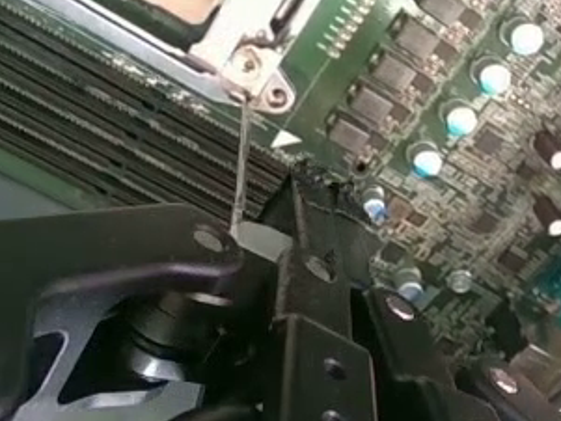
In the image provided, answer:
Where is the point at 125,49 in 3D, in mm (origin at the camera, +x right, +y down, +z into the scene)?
(-41, -43, 199)

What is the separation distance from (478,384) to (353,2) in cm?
11.5

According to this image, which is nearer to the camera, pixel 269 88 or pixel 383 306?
pixel 383 306

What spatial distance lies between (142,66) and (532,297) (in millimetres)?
140

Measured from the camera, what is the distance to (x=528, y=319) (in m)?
0.235

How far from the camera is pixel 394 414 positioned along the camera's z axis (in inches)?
4.00

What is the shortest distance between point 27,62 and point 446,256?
13.5cm

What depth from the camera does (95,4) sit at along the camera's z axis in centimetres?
19.2

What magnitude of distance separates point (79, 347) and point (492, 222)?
15.9 centimetres

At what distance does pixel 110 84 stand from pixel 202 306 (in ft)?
0.375

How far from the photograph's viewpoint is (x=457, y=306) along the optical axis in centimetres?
24.1

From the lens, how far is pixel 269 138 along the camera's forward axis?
213mm

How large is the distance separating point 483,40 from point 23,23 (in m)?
0.121

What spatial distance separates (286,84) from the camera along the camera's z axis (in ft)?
0.665

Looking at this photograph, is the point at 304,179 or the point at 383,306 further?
the point at 304,179

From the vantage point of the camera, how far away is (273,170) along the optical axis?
0.705 ft

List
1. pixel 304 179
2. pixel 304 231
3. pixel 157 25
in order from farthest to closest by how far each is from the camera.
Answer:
1. pixel 157 25
2. pixel 304 179
3. pixel 304 231

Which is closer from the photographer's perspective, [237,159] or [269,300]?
[269,300]

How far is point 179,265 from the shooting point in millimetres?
102

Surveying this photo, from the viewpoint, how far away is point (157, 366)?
106 millimetres

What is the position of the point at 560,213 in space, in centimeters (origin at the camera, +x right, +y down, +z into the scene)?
(8.1, 0.1, 21.6)

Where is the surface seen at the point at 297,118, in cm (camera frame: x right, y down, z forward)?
(0.5, -2.5, 20.9)

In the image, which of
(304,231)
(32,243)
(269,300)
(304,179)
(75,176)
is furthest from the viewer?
(75,176)
